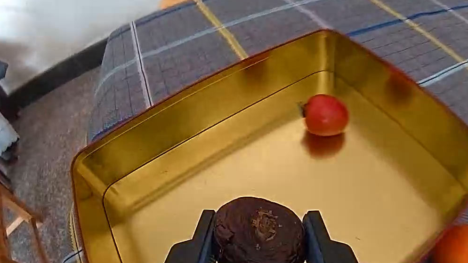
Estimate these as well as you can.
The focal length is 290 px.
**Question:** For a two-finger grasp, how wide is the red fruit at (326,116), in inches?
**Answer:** Close to 1.3 inches.

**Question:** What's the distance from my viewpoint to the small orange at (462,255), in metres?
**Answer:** 0.125 metres, roughly.

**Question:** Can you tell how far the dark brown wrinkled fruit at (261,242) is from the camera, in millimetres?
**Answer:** Roughly 105 millimetres.

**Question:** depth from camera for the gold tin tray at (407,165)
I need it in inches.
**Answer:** 7.7 inches or so.

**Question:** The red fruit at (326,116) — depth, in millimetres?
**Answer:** Close to 202 millimetres.

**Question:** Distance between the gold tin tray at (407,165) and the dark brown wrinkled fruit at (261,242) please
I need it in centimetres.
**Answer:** Straight line: 14.3 centimetres.

